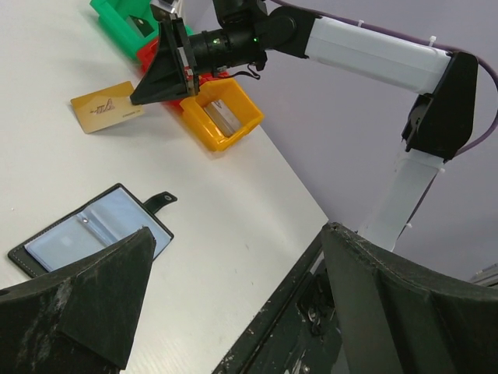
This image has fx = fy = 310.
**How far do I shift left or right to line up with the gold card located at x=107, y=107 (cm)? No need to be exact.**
Left 19 cm.

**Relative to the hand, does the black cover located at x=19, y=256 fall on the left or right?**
Left.

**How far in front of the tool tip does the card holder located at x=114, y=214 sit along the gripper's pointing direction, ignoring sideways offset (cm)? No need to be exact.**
Approximately 13 cm.

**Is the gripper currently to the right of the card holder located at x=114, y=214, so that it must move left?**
Yes.

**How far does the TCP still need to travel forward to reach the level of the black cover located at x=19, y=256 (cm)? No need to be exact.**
Approximately 5 cm.

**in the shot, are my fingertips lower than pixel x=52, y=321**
No.

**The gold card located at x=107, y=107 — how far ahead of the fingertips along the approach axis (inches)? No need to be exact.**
Approximately 11 in.

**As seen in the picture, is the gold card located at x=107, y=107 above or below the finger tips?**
Above.

